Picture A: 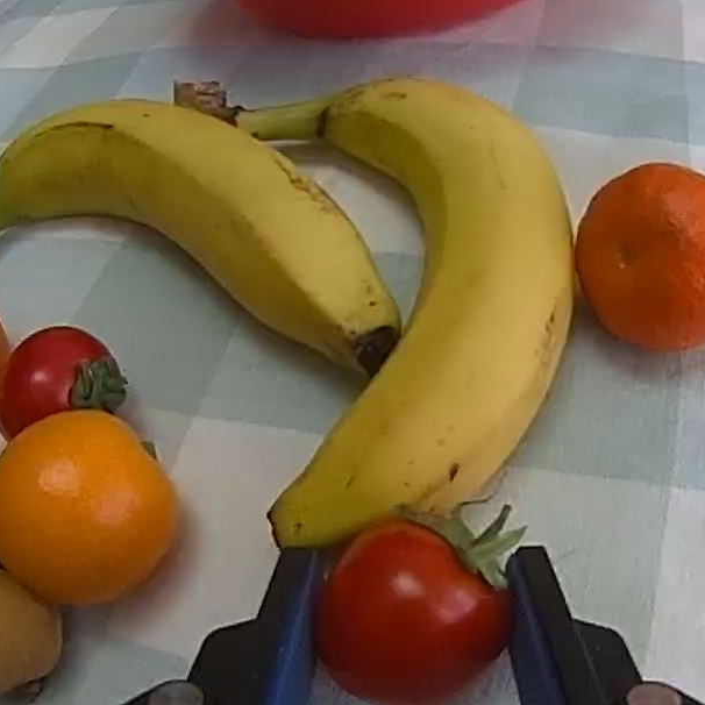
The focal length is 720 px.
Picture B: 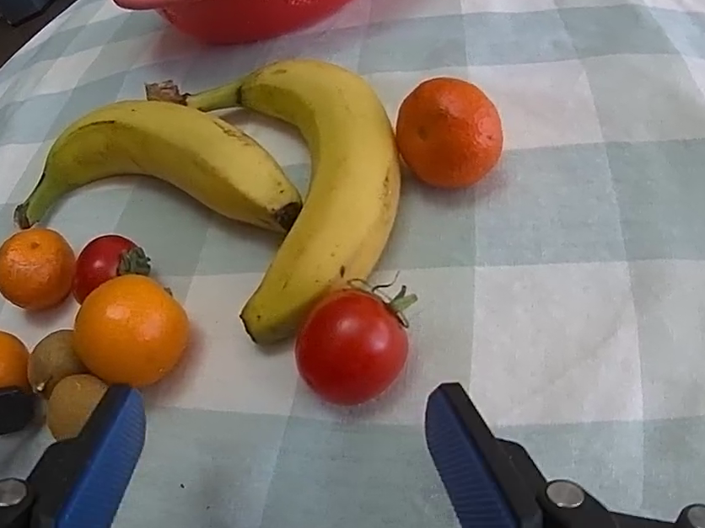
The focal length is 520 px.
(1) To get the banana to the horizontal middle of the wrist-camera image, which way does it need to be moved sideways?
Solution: right
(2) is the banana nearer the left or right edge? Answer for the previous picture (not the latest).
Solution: right
